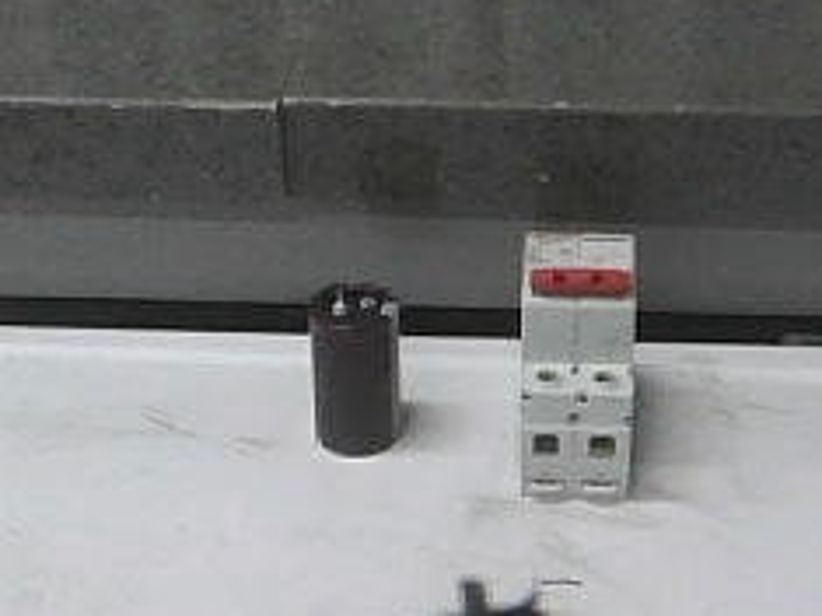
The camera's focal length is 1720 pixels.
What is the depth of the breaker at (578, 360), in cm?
54.5
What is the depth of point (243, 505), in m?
0.551
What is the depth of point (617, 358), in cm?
53.6
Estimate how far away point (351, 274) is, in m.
0.633
